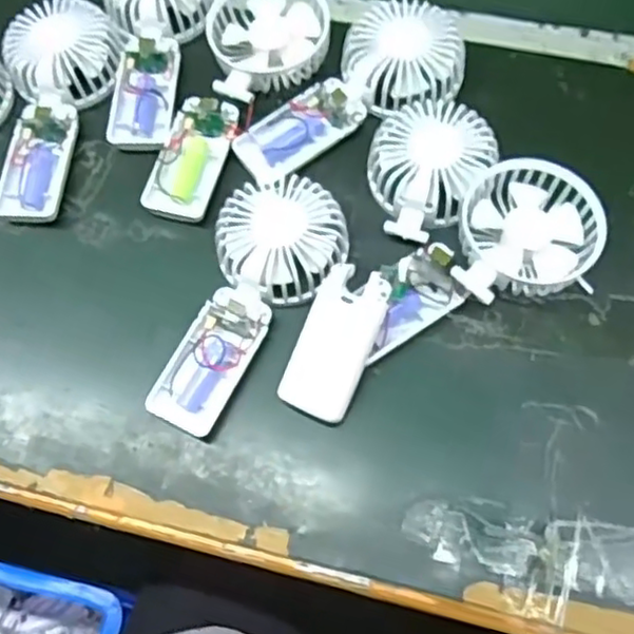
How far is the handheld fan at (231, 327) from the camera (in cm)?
45.8
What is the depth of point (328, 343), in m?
0.43
